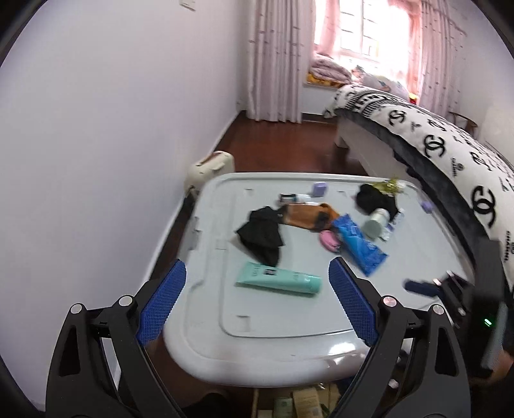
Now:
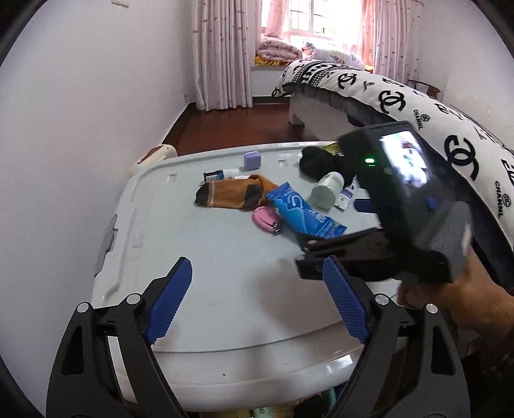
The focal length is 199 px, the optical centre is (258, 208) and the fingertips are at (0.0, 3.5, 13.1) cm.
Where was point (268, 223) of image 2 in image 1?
[331, 244]
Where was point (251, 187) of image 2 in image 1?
[321, 214]
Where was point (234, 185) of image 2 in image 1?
[308, 210]
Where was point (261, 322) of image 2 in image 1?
[324, 318]
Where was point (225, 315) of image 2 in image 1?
[297, 312]
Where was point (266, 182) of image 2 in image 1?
[332, 211]
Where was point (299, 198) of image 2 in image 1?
[357, 228]
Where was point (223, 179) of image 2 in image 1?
[299, 203]
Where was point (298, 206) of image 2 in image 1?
[356, 235]
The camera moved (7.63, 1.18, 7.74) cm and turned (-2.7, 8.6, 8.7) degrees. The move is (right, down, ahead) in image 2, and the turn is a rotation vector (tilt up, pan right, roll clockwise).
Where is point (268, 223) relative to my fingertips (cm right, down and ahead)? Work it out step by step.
In image 1: (331, 244)
Lens distortion: too large to triangulate
Depth ≈ 28.7 cm
Right of the camera = (x - centre x) * depth / focal length = (268 - 258) * 28.7 / 199 = 1.4 cm
Down from the camera = (y - centre y) * depth / focal length = (223 - 208) * 28.7 / 199 = 2.2 cm
From the fingertips = (right, down, depth) - fingertips = (1.4, 2.2, 28.7) - (0.0, 3.5, 13.1) = (1.4, -1.3, 15.6) cm
Between the fingers? no
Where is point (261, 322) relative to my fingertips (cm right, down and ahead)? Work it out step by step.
In image 1: (324, 318)
Lens distortion: too large to triangulate
Depth ≈ 18.9 cm
Right of the camera ≈ 0.3 cm
Down from the camera ≈ 12.3 cm
From the fingertips = (right, down, depth) - fingertips = (0.3, 12.3, 18.9) - (0.0, 3.5, 13.1) = (0.3, 8.8, 5.8) cm
Between the fingers? no
